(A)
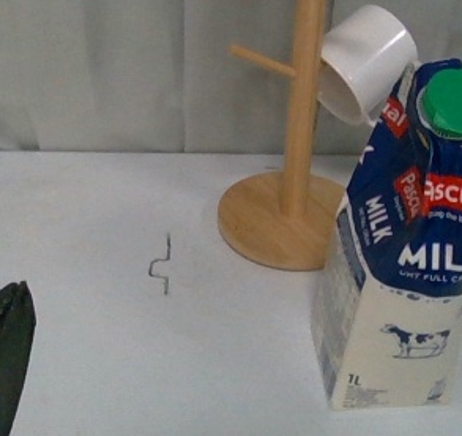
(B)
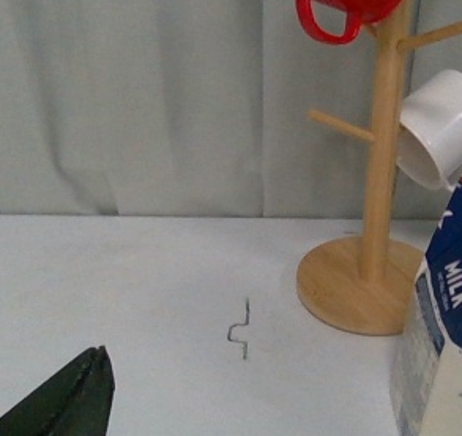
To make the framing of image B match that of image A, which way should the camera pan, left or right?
right
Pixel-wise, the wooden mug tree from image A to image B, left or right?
right
